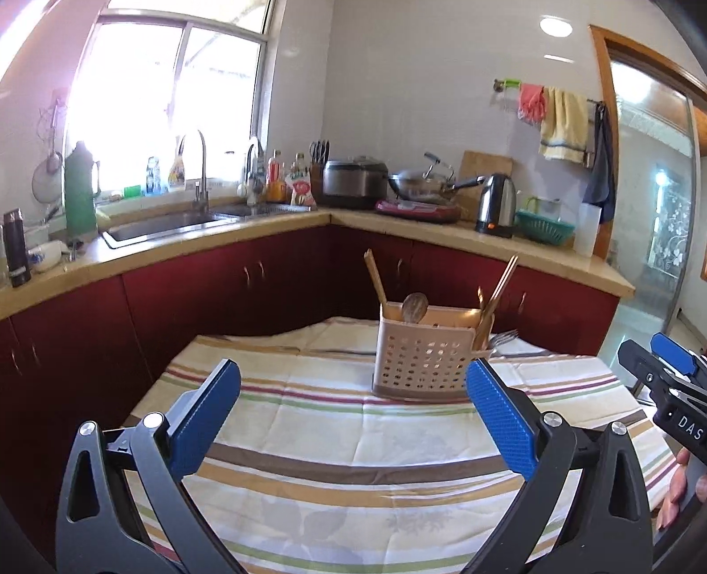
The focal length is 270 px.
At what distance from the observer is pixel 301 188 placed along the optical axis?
48.42 inches

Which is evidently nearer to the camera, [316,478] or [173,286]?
[316,478]

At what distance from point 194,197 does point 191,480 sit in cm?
121.1

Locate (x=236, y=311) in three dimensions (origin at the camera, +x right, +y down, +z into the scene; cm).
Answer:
(-36.0, 7.7, 79.2)

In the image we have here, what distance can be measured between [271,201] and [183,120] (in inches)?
25.91

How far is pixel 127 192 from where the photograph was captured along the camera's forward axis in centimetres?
81.1

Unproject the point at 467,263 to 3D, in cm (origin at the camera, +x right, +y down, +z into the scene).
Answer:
(35.9, -7.3, 81.2)

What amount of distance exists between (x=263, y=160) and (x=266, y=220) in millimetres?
623

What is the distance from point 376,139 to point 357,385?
1445mm

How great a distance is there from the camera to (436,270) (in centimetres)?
88.1

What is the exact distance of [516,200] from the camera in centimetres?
96.1

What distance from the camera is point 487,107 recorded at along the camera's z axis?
1.039 meters

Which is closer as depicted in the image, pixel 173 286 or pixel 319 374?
pixel 319 374

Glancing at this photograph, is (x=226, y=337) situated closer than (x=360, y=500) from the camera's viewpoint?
No

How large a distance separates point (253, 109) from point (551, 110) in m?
1.580

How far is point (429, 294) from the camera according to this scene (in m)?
0.919

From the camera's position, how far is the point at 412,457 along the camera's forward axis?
1.038 feet

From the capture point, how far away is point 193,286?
2.113ft

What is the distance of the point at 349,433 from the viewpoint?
13.90 inches

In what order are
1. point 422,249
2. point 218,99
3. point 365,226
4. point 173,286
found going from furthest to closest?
point 218,99
point 365,226
point 422,249
point 173,286

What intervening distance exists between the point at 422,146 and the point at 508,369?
4.081 feet

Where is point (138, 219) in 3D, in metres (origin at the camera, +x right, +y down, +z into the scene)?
(-0.902, -0.281, 0.863)

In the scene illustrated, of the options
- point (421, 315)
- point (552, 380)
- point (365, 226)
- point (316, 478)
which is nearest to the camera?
point (316, 478)
